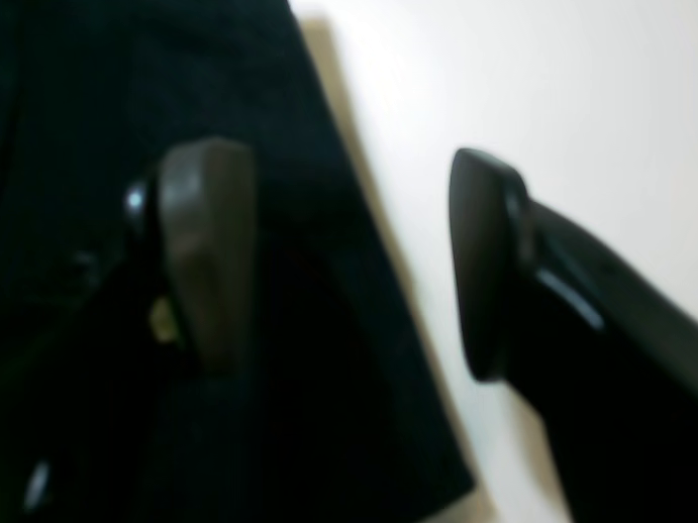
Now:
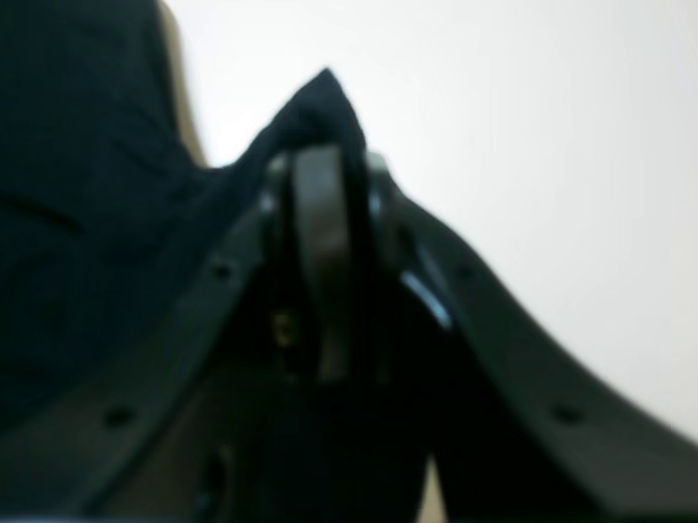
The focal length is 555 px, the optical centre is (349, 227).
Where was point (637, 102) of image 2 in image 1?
out of view
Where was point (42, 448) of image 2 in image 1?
on the gripper
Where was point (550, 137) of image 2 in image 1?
out of view
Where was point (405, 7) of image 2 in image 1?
out of view
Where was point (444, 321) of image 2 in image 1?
on the gripper
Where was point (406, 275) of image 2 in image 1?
on the gripper
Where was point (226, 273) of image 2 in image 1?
on the gripper
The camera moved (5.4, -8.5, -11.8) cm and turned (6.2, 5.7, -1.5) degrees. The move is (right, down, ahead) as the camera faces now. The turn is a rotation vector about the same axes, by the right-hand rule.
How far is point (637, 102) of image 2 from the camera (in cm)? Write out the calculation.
Match in image 1: out of view, so can't triangulate
Depth by eye ≈ 30.0 cm
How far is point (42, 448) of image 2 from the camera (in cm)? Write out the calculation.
Match in image 1: it moves with the camera, so can't triangulate
Depth by eye ≈ 5.2 cm
